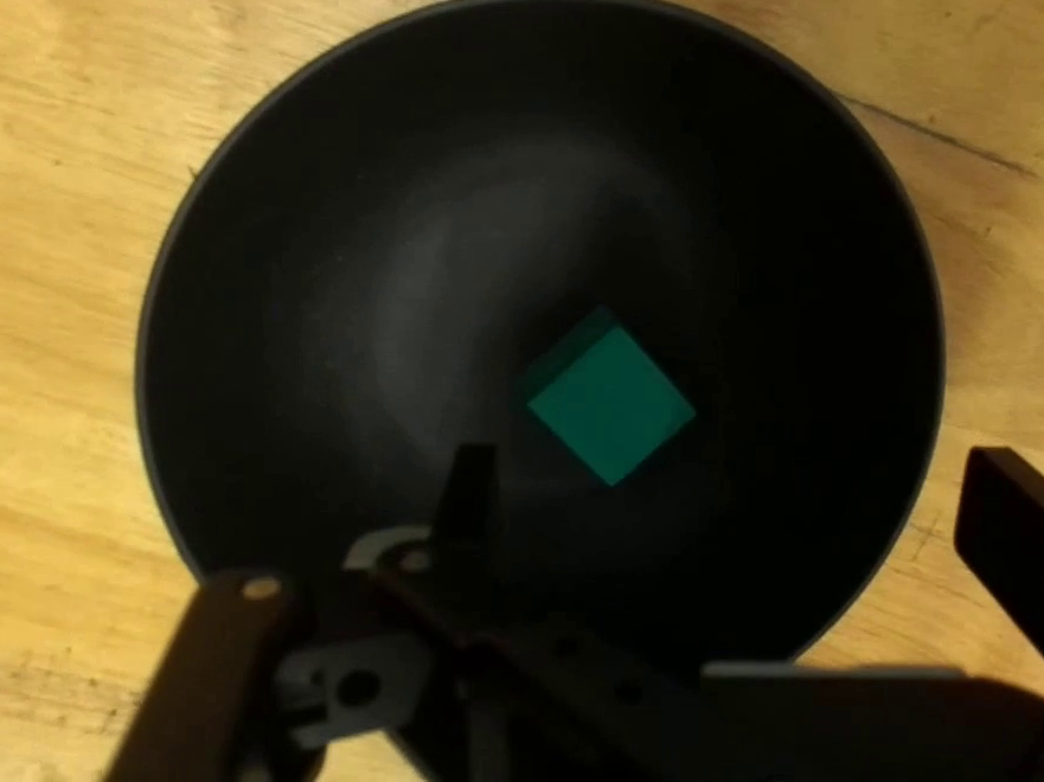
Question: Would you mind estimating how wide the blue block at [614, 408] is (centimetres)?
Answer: Around 3.9 centimetres across.

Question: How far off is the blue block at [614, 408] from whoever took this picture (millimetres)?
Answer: I'd estimate 222 millimetres.

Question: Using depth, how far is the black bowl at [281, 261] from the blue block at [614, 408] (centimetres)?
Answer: About 8.9 centimetres, straight-line.

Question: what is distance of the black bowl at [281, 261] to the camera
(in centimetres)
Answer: Maybe 20.5 centimetres.

